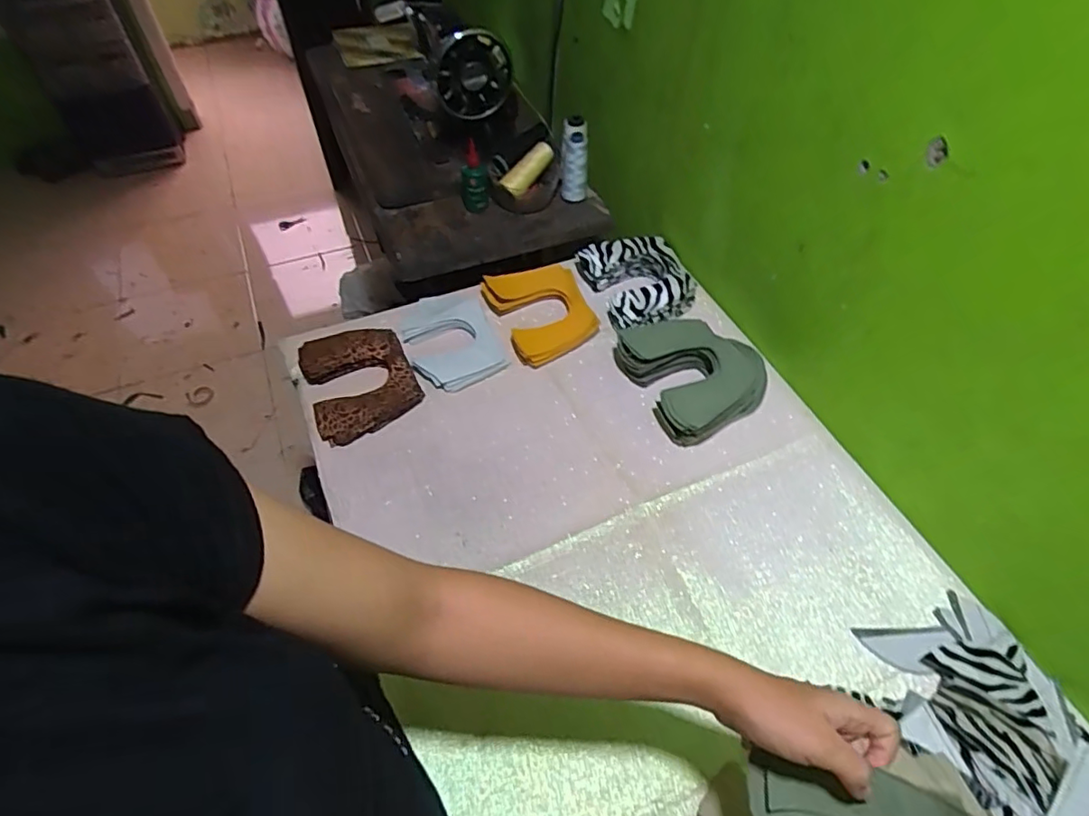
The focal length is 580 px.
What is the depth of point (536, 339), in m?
0.820
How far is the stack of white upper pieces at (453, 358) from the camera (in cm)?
80.6
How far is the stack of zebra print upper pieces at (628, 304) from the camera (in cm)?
85.9
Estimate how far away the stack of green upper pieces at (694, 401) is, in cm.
75.8
